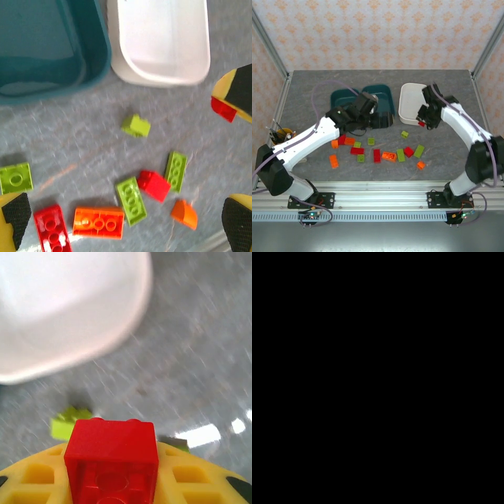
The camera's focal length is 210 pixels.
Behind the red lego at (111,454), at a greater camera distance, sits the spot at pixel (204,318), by 11.0 centimetres.
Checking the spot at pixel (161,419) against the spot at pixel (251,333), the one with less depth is the spot at pixel (251,333).
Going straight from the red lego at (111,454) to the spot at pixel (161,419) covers 14.4 centimetres.
